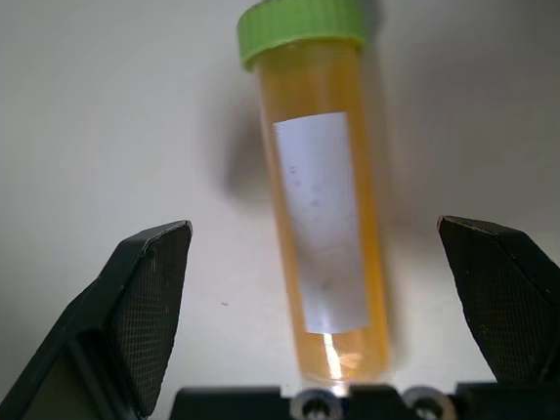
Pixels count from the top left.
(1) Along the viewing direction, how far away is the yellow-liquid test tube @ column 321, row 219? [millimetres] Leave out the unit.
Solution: 100
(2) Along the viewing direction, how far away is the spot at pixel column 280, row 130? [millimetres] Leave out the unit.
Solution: 98
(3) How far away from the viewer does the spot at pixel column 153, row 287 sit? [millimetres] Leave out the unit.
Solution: 78
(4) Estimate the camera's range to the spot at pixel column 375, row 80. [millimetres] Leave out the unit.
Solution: 114
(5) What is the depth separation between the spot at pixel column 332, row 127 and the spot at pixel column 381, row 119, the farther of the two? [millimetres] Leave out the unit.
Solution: 20
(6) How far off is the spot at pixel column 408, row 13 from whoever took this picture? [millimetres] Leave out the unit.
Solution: 110
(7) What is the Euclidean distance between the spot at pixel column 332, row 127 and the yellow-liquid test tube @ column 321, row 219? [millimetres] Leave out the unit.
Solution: 23
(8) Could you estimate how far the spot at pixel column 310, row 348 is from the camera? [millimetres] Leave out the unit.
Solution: 110
